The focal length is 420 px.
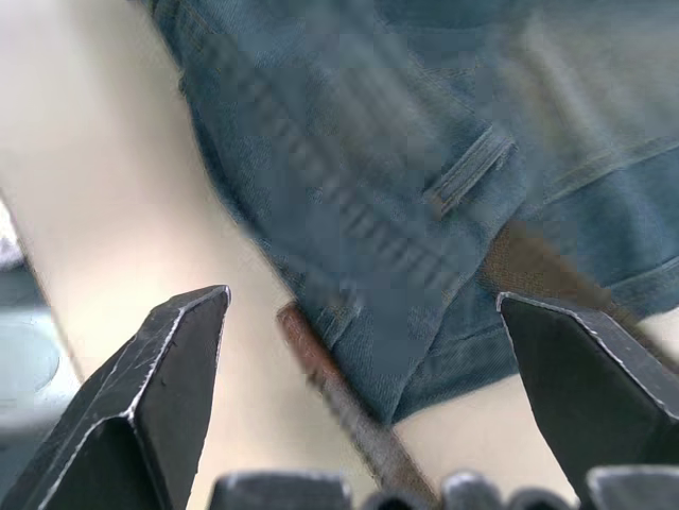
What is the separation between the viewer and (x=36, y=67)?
0.204 m

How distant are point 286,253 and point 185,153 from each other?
0.243 ft

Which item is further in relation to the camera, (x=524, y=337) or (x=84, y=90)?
(x=84, y=90)

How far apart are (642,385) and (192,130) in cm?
20.0

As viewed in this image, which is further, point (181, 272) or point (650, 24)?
point (650, 24)

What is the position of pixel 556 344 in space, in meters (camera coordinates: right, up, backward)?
(0.042, -0.018, -0.081)

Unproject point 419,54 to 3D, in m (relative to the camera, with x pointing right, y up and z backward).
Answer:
(0.043, 0.107, -0.225)

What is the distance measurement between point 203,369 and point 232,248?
0.110 m

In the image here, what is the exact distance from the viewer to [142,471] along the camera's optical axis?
61 millimetres

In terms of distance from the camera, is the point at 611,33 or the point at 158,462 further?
the point at 611,33

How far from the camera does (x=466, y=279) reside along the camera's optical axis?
18.1 centimetres

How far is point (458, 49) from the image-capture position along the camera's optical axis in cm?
23.0

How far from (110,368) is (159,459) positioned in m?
0.016

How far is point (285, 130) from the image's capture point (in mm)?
181

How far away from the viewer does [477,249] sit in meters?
0.183

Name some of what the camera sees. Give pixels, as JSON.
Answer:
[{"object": "braided belt", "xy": [340, 392]}]

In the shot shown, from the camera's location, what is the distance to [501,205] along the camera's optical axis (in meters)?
0.190

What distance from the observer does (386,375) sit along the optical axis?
6.44 inches
